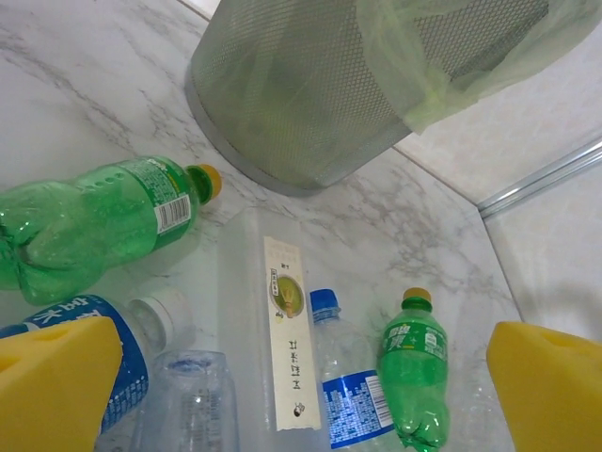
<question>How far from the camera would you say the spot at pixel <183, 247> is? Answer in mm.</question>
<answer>285 millimeters.</answer>
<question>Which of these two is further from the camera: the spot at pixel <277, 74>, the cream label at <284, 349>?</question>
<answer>The spot at pixel <277, 74>.</answer>
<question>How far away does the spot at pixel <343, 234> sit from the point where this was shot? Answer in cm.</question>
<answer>43.1 centimeters.</answer>
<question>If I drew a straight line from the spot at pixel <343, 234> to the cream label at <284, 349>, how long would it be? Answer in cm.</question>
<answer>22.3 centimeters.</answer>
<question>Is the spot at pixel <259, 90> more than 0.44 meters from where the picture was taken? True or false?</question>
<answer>False.</answer>
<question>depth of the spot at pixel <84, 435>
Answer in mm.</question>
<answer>82 millimeters.</answer>
